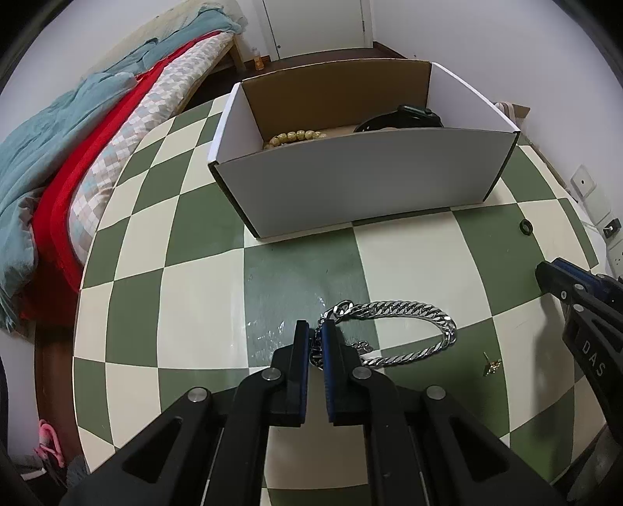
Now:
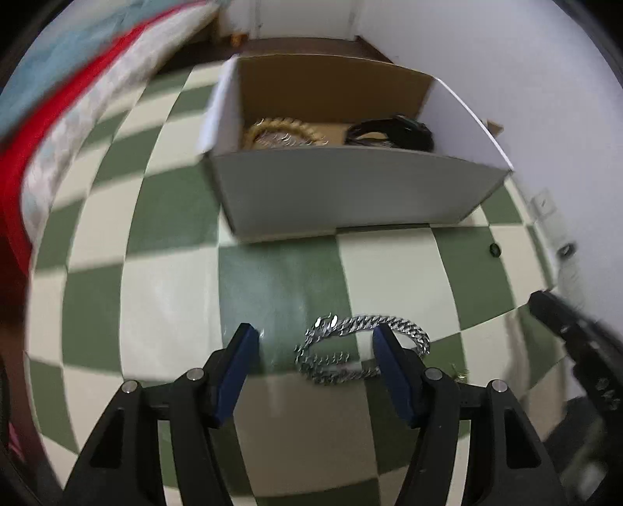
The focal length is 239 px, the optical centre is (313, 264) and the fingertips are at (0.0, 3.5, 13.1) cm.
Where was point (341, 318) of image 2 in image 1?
[358, 305]
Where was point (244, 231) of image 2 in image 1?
[264, 232]
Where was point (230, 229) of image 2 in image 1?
[252, 232]
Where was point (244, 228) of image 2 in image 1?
[263, 229]
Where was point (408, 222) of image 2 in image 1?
[427, 208]
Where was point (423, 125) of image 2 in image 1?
[429, 111]
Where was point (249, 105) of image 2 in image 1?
[262, 123]
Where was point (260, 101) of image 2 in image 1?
[273, 117]
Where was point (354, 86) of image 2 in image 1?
[357, 87]
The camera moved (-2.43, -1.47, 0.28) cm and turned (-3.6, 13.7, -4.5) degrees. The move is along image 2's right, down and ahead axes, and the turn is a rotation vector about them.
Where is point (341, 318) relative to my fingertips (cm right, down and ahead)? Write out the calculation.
Same point in image 1: (358, 305)
Lens distortion: small
Corrected for the turn = (358, 305) rotated by (3.6, -13.7, 4.5) degrees = (298, 290)
Shift in x = 298 - 341 = -43 px
Pixels from centre = 298 - 313 = -15 px
Depth = (focal length × move right - pixels from centre × move ahead) / shift = (239 × (-2.43) - (-15) × 0.28) / (-43) = (-580.77 - (-4.2)) / (-43) = -576.57 / (-43) = 13.4 cm
Right of the camera = (x - centre x) × depth / focal length = (341 - 313) × 13.4 / 239 = 1.6 cm
Down from the camera = (y - centre y) × depth / focal length = (318 - 264) × 13.4 / 239 = 3.0 cm
Offset = (right, down, depth) - fingertips = (1.6, 3.0, 13.4) - (0.0, 3.5, 13.1) = (1.6, -0.5, 0.3) cm
Between the fingers? yes
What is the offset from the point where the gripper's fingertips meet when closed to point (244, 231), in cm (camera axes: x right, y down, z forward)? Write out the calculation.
Same point in image 1: (264, 232)
Lens distortion: small
Corrected for the turn = (264, 232) rotated by (3.6, -13.7, 4.5) degrees = (203, 207)
Shift in x = 203 - 244 = -41 px
Pixels from centre = 203 - 313 = -110 px
Depth = (focal length × move right - pixels from centre × move ahead) / shift = (239 × (-2.43) - (-110) × 0.28) / (-41) = (-580.77 - (-30.8)) / (-41) = -549.97 / (-41) = 13.4 cm
Right of the camera = (x - centre x) × depth / focal length = (244 - 313) × 13.4 / 239 = -3.9 cm
Down from the camera = (y - centre y) × depth / focal length = (231 - 264) × 13.4 / 239 = -1.9 cm
Offset = (right, down, depth) - fingertips = (-3.9, -1.9, 13.4) - (0.0, 3.5, 13.1) = (-3.9, -5.4, 0.3) cm
Between the fingers? no
